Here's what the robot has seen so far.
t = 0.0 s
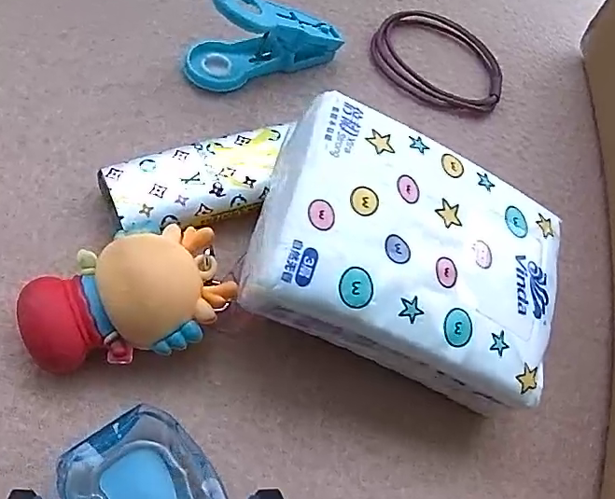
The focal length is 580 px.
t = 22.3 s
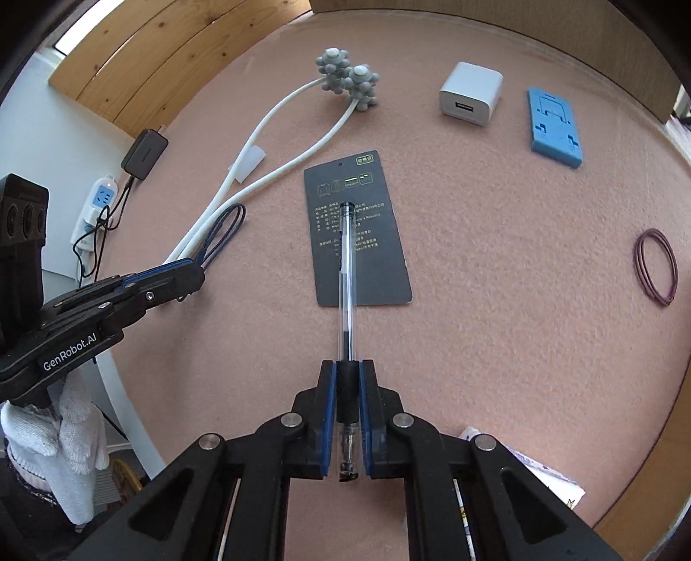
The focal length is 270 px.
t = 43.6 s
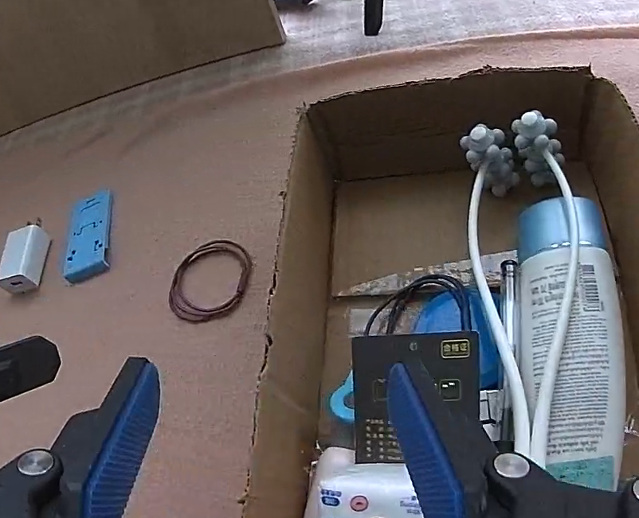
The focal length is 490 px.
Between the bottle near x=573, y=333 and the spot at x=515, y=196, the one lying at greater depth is the spot at x=515, y=196.
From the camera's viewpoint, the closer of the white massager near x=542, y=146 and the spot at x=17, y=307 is the white massager near x=542, y=146.
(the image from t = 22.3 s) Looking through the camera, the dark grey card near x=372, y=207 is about 14.1 cm away.
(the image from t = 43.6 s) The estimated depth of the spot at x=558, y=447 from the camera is 16.0 cm.
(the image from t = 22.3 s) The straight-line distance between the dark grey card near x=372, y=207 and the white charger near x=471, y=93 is 10.3 cm.
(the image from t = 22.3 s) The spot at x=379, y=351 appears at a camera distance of 12.9 cm.
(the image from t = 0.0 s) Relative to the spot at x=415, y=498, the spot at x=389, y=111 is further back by 5.6 cm.
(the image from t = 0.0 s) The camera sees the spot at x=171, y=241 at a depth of 12.7 cm.
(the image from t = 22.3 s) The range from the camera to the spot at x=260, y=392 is 14.5 cm.
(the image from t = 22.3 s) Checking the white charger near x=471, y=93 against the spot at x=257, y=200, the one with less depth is the white charger near x=471, y=93.
